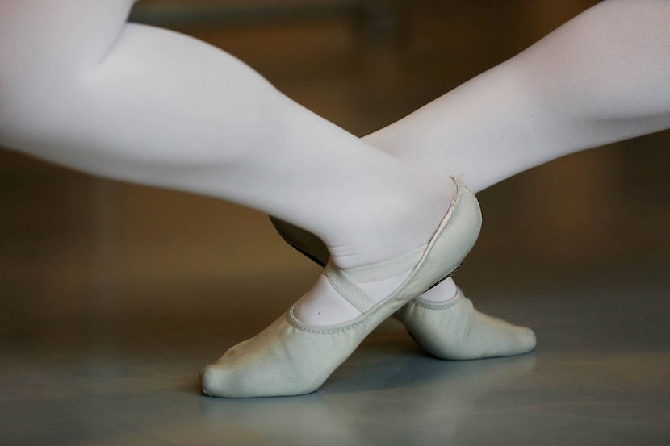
**Tell me if point [492, 265] is nearer to the camera than 2000 mm. Answer in JSON.**
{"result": true}

**How far does the cream colored ballet shoe at [334, 343] lie from the point of view of this shot (mm)? No need to be exact. Answer in JSON.**
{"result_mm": 1066}

**Work out how far point [64, 81] is from the camera's viewpoint. In mm, please. No need to be exact. Answer in JSON.**
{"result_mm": 927}

